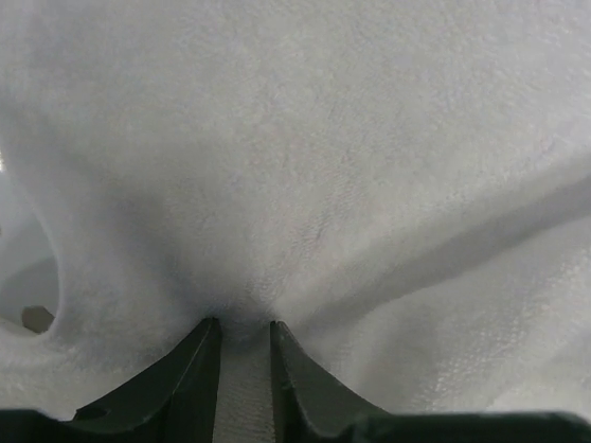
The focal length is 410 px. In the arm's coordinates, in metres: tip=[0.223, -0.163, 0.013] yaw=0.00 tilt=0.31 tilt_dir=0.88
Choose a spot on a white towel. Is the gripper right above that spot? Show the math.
White towel: at (366, 174)
Spot straight below the gripper: (241, 318)
Error right in the image ≈ 0.042 m
Error up in the image ≈ 0.052 m
Image right, in the arm's axes = (cos(yaw), sin(yaw)) = (cos(0.00), sin(0.00)) = (1.000, 0.000)
Image up, in the arm's axes = (-sin(yaw), cos(yaw)) = (0.000, 1.000)
Move = error right × image right + error up × image up = 0.042 × (1.000, 0.000) + 0.052 × (0.000, 1.000) = (0.042, 0.052) m
Goal = tip + move = (0.223, -0.163) + (0.042, 0.052) = (0.265, -0.111) m
Length of the move = √(0.042² + 0.052²) = 0.067 m
Lined up (within 0.02 m)? 0.067 ≥ 0.02, so no
